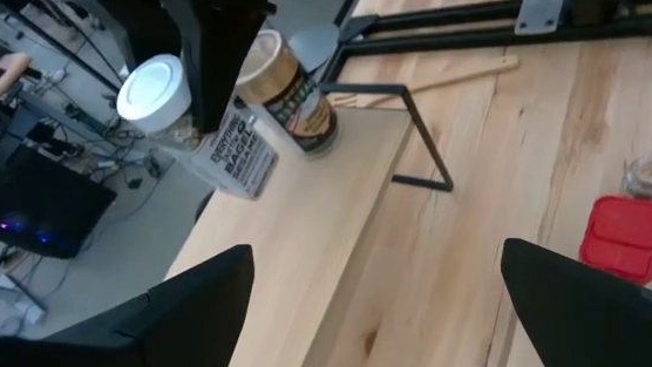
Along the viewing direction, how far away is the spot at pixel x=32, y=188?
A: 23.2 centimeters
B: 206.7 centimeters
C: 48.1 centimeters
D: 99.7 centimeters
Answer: B
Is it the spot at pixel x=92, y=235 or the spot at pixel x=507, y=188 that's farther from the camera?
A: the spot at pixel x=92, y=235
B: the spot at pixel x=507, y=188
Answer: A
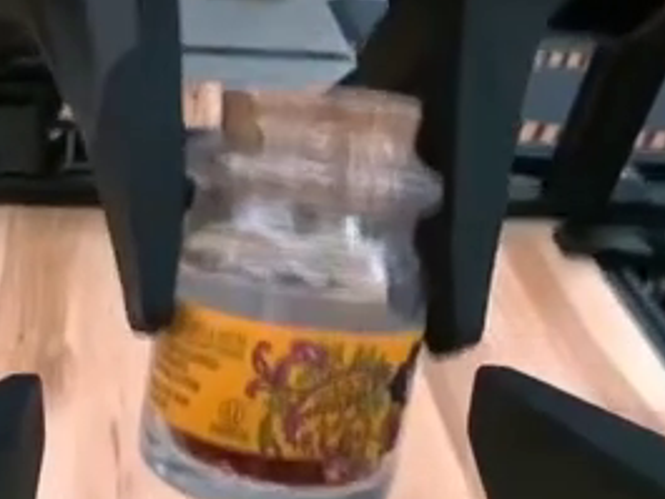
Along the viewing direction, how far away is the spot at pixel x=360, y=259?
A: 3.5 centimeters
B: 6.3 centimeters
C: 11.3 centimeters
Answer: C
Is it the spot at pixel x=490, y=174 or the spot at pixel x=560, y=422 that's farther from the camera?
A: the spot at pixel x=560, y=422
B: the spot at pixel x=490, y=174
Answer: B
